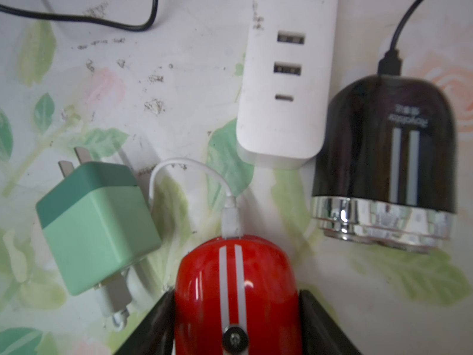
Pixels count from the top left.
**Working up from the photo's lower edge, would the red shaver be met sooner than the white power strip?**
yes

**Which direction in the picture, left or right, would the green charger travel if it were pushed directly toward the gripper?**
right

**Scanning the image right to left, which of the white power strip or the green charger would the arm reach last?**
the green charger

